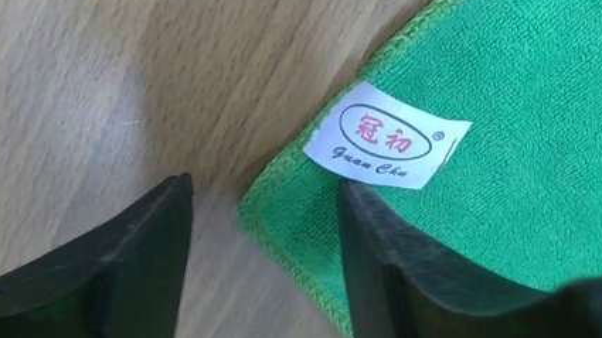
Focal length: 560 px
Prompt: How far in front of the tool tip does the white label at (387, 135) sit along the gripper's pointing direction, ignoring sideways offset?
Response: About 1.0 cm.

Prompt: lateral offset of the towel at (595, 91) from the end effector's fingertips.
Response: 9.1 cm right.

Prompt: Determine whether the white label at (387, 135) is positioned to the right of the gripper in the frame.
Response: Yes.

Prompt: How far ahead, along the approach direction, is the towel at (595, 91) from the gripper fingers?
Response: About 2.1 cm.

